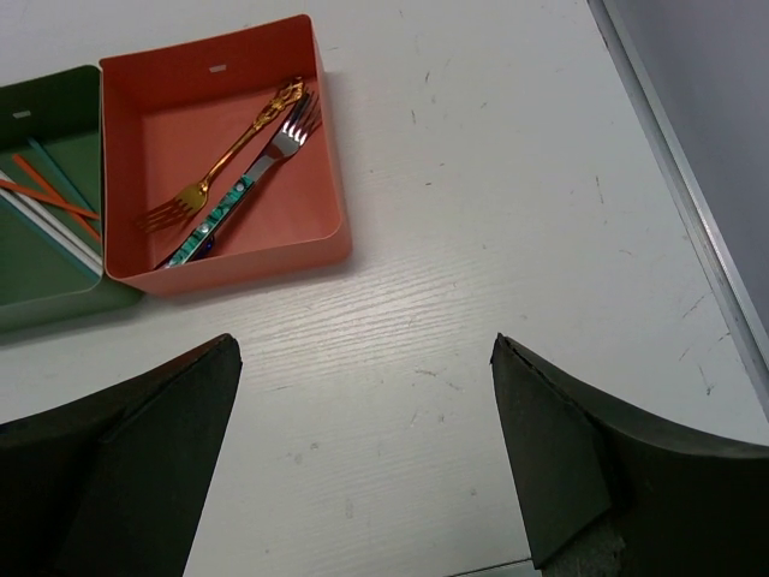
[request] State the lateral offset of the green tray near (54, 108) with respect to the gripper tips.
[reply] The left/right displacement of the green tray relative to the tool tip is 295 millimeters to the left.
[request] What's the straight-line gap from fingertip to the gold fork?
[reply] The distance from the fingertips to the gold fork is 332 millimeters.
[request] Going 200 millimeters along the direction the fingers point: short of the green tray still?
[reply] yes
